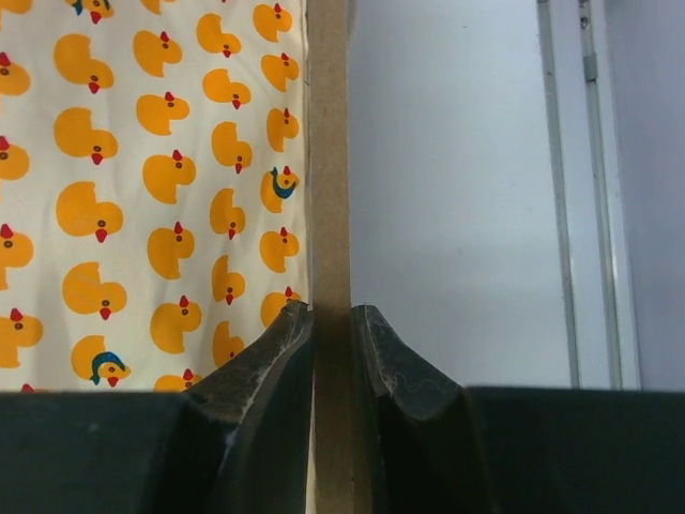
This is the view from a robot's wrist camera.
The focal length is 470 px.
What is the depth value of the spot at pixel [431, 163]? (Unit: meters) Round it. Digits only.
0.31

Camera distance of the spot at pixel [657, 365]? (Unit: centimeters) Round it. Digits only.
31

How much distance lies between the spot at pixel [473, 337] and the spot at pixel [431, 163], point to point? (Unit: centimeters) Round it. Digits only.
12

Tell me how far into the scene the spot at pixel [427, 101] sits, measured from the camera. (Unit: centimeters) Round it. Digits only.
31

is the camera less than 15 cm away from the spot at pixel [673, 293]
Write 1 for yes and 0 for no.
0

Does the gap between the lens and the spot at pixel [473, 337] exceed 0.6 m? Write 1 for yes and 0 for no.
0

